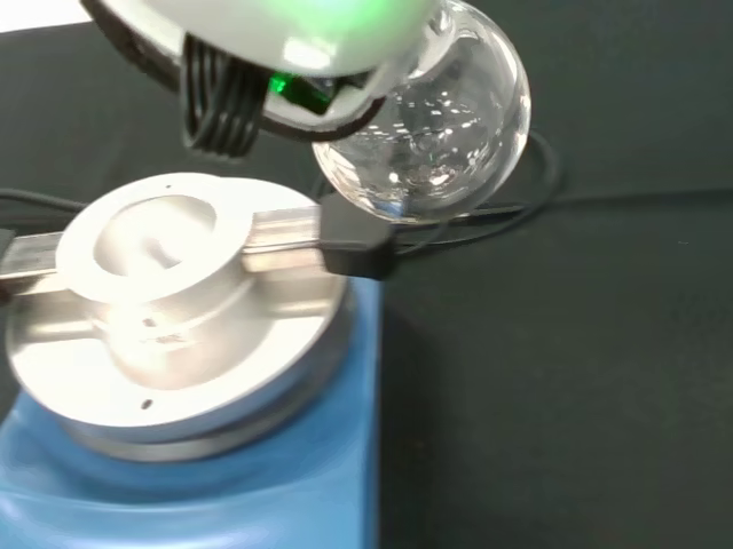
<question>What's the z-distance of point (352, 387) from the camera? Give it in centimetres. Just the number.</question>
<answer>29.3</answer>
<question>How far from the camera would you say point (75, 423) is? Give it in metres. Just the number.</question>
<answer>0.261</answer>
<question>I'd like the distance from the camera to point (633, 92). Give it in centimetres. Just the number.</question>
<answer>52.5</answer>
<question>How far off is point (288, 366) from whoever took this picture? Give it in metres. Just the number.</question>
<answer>0.265</answer>
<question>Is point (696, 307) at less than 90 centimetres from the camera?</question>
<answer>yes</answer>
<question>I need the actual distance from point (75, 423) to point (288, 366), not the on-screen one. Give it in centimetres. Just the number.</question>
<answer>8.1</answer>
